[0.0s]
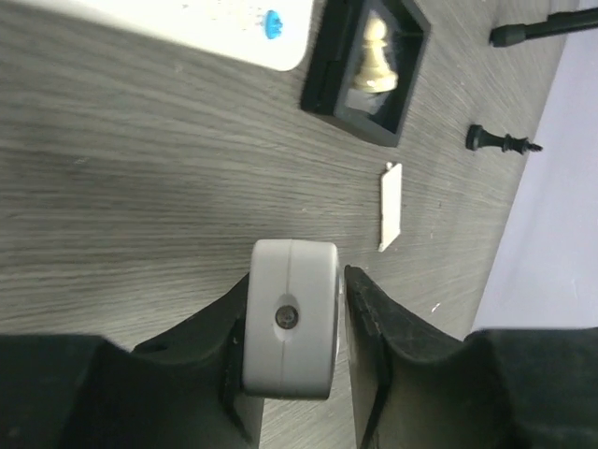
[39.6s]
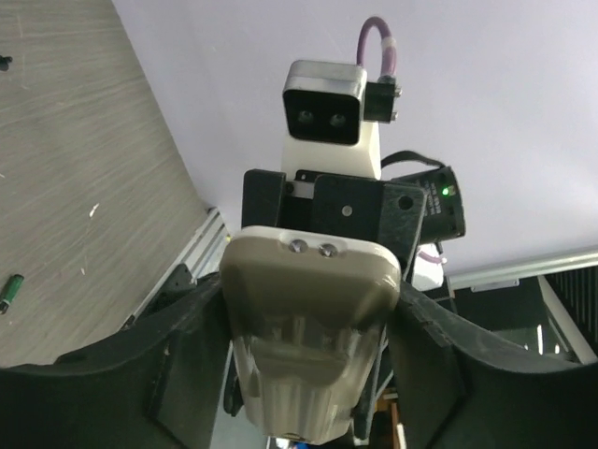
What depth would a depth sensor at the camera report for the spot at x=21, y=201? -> It's roughly 46.2 centimetres from the lens.
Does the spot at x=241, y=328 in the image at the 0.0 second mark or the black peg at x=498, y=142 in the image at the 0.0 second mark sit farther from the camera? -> the black peg at x=498, y=142 in the image at the 0.0 second mark
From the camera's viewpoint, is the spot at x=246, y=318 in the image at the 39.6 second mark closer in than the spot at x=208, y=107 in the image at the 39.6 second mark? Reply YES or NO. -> YES
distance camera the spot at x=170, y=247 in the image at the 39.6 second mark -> Maybe 71.8 centimetres.
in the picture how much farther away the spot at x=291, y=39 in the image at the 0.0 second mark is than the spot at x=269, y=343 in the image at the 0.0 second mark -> The gap is 4.8 centimetres.
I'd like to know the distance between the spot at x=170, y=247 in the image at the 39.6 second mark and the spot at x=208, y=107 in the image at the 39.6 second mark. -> They're about 28.2 centimetres apart.
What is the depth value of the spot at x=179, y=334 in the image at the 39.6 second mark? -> About 8.5 centimetres from the camera.
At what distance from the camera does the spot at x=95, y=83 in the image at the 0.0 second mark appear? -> That's 11.4 centimetres.
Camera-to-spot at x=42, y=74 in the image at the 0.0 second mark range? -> About 10.4 centimetres from the camera.
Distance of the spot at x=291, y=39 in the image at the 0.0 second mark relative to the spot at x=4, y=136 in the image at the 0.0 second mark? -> Around 8.9 centimetres.
